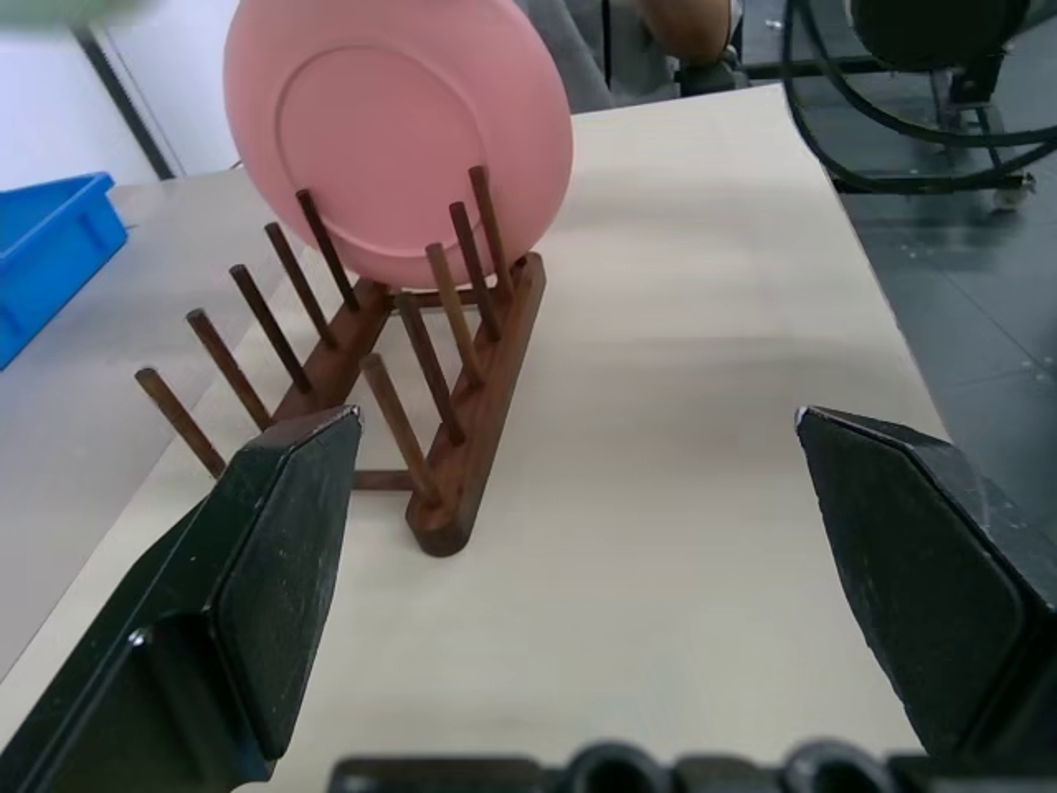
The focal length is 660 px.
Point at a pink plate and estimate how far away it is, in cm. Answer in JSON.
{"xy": [365, 103], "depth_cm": 31.4}
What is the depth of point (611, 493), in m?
0.272
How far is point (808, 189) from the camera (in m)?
0.427
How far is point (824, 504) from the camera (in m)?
0.095
